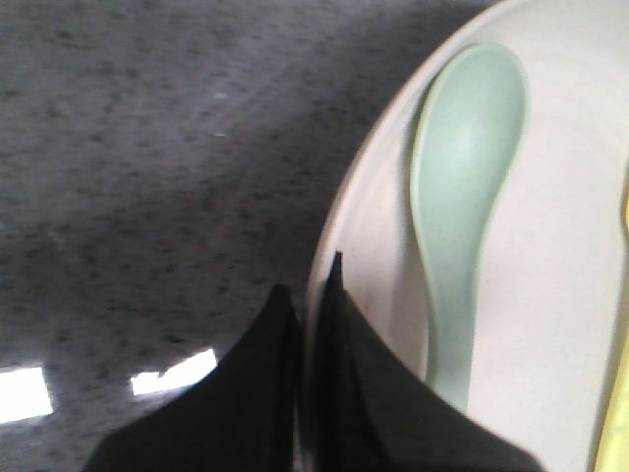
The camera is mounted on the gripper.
1. From the camera, how far is the point at (x=76, y=117)? Use m. Return JSON.
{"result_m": 0.161}
2. At what distance from the camera does the point at (x=50, y=321) appear? Use m. Return JSON.
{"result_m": 0.156}
3. Is the point at (x=302, y=346) nearer to the point the photo was taken from than the point at (x=469, y=81)? Return JSON.
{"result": true}
4. If I'm looking through this camera, how far away is the point at (x=408, y=301)? Use m. Return JSON.
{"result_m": 0.160}
5. Identify whichever of the point at (x=602, y=102) and the point at (x=76, y=401) lies farther from the camera. Return JSON.
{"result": "point at (x=602, y=102)"}
